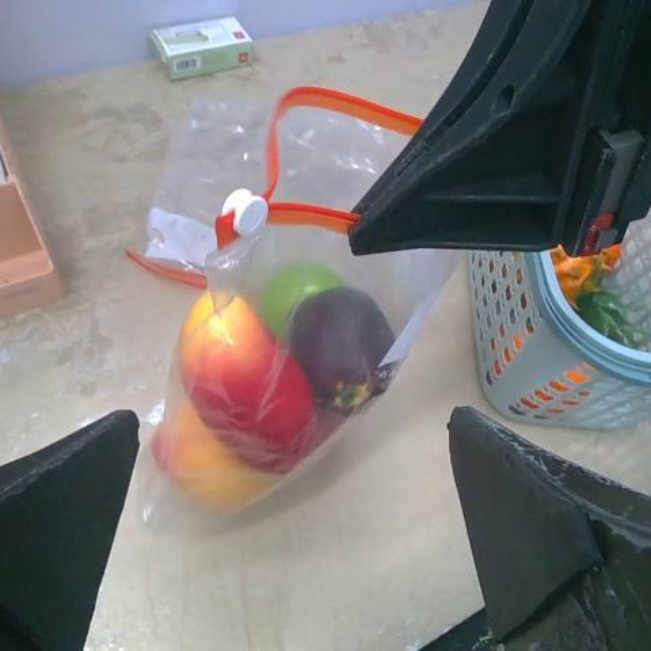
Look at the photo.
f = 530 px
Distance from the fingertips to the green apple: 10 cm.
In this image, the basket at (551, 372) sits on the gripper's right.
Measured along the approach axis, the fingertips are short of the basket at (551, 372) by 15 cm.
